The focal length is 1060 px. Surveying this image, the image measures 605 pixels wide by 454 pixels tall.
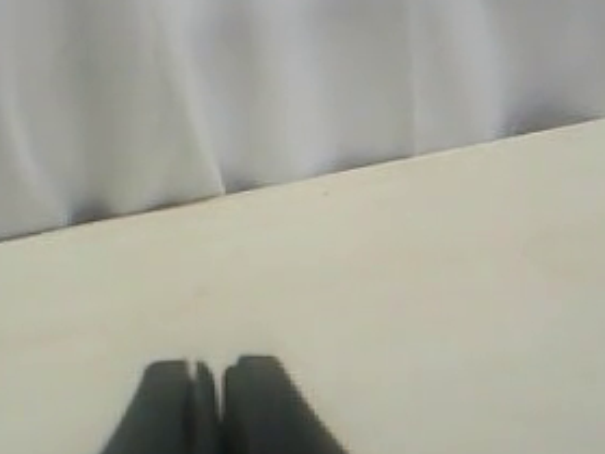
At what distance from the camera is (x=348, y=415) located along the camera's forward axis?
0.484 m

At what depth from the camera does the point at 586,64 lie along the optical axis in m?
0.731

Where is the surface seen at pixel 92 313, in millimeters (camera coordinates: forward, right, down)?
(593, -118, 49)

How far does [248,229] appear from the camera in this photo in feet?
2.170

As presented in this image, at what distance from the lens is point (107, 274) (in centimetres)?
63.3

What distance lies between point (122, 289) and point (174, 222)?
8.3 cm

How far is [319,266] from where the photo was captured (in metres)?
0.608

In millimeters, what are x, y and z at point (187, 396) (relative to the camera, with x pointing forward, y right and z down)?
(104, -11, 16)

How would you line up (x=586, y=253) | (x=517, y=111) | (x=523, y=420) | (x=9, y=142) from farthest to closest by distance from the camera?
1. (x=517, y=111)
2. (x=9, y=142)
3. (x=586, y=253)
4. (x=523, y=420)

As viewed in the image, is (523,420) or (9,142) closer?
(523,420)

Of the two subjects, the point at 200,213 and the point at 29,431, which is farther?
the point at 200,213

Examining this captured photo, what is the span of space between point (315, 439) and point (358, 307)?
0.471 metres

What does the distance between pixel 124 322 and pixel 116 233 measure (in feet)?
0.382

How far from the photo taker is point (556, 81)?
0.732m

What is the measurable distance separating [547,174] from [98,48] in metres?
0.288

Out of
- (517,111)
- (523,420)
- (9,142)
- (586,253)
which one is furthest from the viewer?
(517,111)

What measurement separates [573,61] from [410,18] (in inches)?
4.74

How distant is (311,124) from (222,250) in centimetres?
11.7

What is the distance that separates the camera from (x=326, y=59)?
2.253 ft

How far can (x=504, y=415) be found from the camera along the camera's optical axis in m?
0.471

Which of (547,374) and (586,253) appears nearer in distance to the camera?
(547,374)

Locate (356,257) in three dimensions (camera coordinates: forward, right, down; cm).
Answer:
(61.3, 3.1, 1.7)

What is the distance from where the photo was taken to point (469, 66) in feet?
2.330
